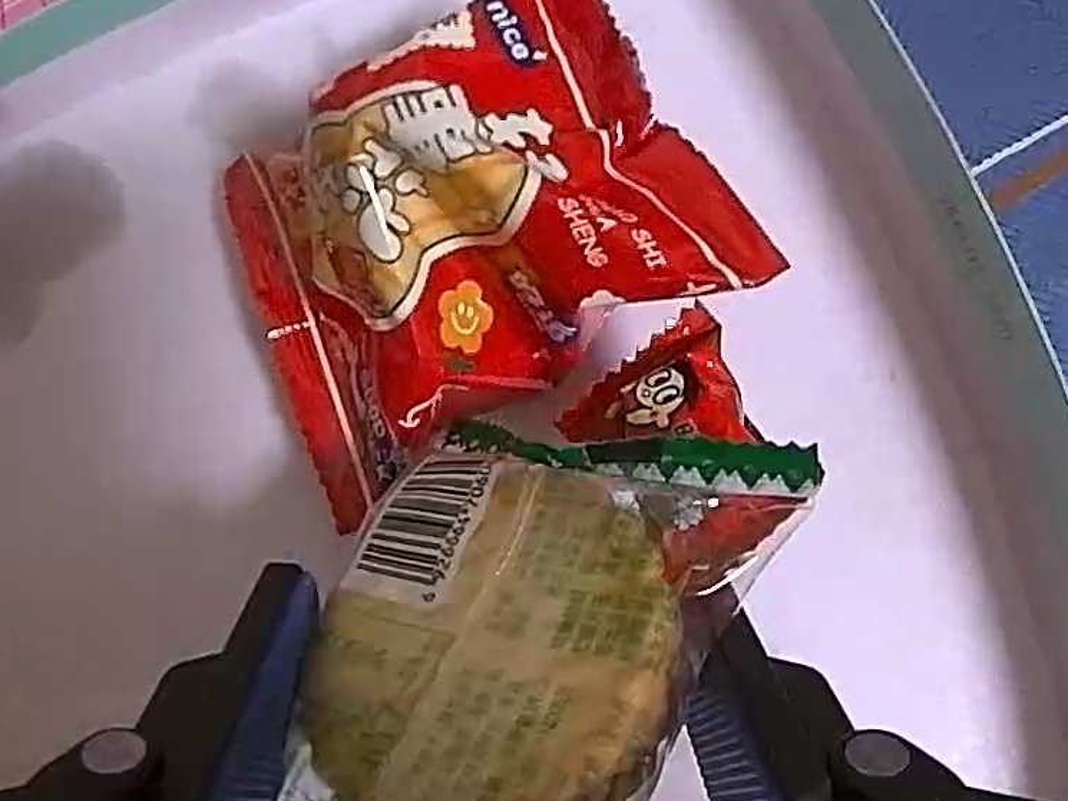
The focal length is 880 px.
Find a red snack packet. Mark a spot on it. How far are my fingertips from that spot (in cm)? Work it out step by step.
Where the fingertips would meet: pixel (488, 593), depth ≈ 12.9 cm
Red snack packet: pixel (478, 186), depth ≈ 11.5 cm
Forward = object depth - fingertip depth = 11.5 - 12.9 = -1.4 cm
Right of the fingertips ≈ -0.1 cm
Down from the fingertips ≈ -5.8 cm
Distance = √(forward² + right² + down²) = √((-1.4)² + (-0.1)² + (-5.8)²) = 6.0 cm
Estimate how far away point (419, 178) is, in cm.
11.9
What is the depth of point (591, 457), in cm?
10.8
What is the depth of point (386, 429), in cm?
13.5
